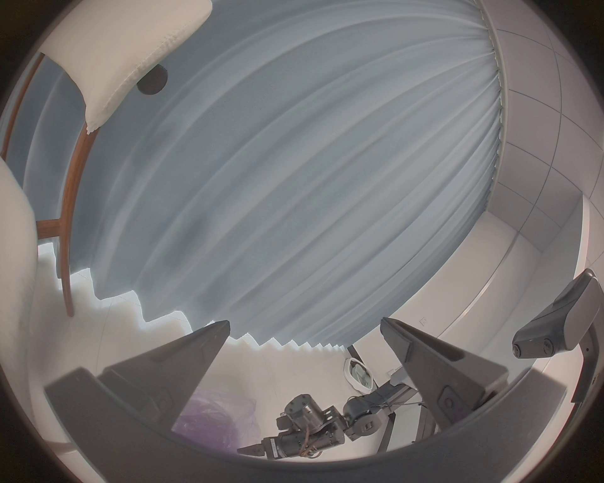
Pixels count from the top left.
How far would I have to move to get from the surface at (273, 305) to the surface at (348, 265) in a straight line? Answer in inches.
14.9

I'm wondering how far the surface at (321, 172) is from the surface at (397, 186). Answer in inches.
13.6

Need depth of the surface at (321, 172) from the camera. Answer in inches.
17.4

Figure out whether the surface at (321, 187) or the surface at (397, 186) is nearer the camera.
surface at (321, 187)

